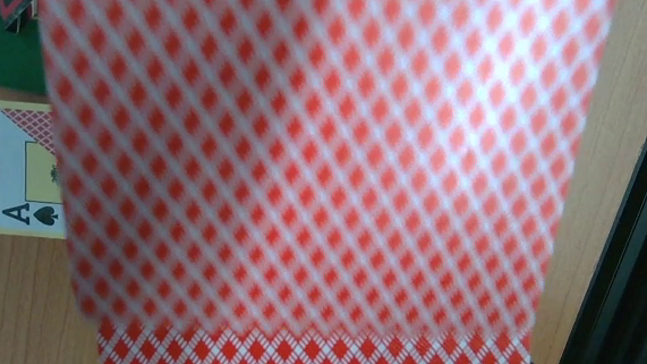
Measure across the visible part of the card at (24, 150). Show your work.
Physical size ≈ 6.4 cm
Opposite edges: (23, 102), (27, 235)
Apparent size = sqrt((27 - 23)^2 + (235 - 102)^2) = 133 px
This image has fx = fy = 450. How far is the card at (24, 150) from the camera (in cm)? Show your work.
Distance from the camera = focal length * physical size / apparent size = 450 * 6.4 / 133 = 21.7 cm
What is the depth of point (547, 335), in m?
0.239
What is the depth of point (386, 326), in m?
0.061
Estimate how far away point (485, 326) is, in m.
0.063
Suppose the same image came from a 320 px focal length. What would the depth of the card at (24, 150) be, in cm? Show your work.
Distance from the camera = focal length * physical size / apparent size = 320 * 6.4 / 133 = 15.4 cm
